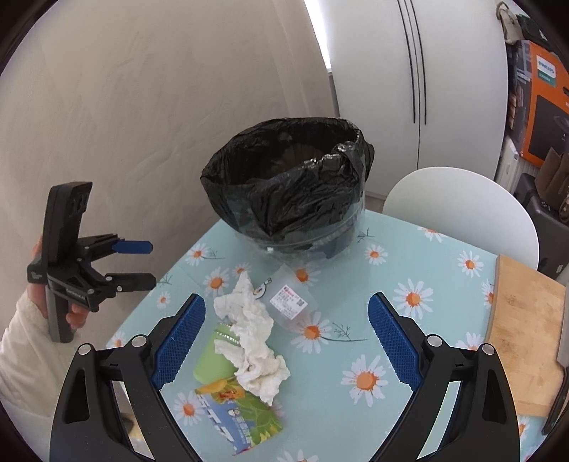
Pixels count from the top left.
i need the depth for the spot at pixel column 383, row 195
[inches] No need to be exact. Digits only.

56

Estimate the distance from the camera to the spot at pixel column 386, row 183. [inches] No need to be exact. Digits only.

52

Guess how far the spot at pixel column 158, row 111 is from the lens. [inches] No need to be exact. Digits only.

18

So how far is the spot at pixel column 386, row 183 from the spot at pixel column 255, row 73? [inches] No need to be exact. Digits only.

42

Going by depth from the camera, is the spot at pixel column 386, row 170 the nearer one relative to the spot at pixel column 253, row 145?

No.

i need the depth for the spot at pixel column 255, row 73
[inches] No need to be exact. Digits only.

25

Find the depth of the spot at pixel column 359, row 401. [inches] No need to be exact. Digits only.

8

